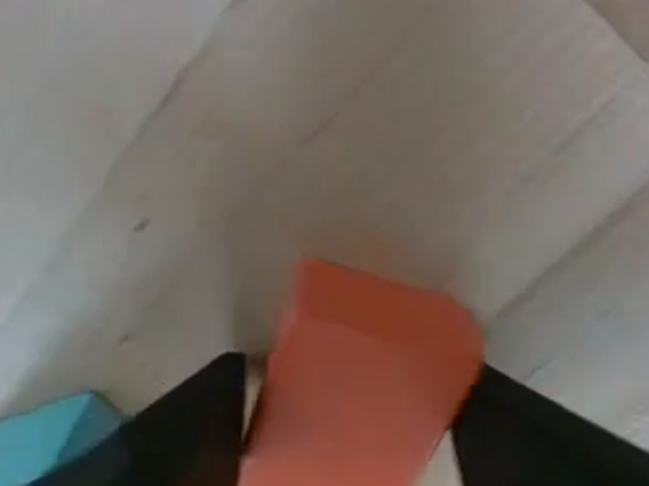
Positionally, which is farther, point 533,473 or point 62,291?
point 62,291

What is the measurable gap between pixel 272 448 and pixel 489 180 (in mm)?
49

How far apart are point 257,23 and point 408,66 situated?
0.064ft

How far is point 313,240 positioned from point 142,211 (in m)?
0.025

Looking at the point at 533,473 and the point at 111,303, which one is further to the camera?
the point at 111,303

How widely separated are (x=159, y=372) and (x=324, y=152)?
4.7 cm

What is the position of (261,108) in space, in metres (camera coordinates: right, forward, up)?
(-0.008, 0.083, 0.018)

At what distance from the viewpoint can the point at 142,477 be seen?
61mm

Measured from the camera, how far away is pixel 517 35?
0.078 metres

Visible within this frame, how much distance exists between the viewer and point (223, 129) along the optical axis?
3.31 inches

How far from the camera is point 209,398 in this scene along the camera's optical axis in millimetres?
83

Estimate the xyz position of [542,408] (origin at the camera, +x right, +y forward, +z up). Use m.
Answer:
(0.029, 0.082, -0.022)

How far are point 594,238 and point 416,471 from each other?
42mm

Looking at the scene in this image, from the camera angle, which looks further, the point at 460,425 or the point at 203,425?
the point at 460,425

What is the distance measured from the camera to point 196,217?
9.0 cm

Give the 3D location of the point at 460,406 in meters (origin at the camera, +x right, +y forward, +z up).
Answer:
(0.020, 0.093, -0.025)

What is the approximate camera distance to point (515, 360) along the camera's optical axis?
0.322 ft

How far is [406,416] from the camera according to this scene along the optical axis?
3.37 inches

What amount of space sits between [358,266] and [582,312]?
34mm

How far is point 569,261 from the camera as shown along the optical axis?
9.1 cm

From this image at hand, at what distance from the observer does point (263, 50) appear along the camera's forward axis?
3.13 inches
